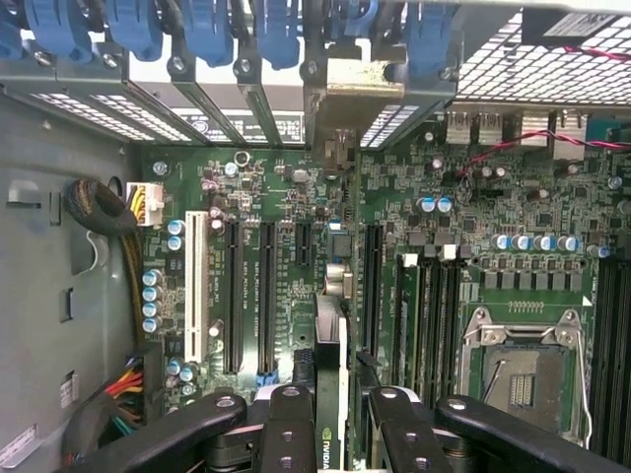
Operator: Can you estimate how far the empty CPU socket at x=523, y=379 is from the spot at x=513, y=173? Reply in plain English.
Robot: Going straight from the spot at x=513, y=173 to the empty CPU socket at x=523, y=379 covers 4.9 inches.
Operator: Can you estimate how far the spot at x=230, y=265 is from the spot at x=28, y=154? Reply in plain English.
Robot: Going straight from the spot at x=28, y=154 to the spot at x=230, y=265 covers 4.4 inches.
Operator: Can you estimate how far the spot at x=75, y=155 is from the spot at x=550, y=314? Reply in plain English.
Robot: Going straight from the spot at x=550, y=314 to the spot at x=75, y=155 covers 10.7 inches.
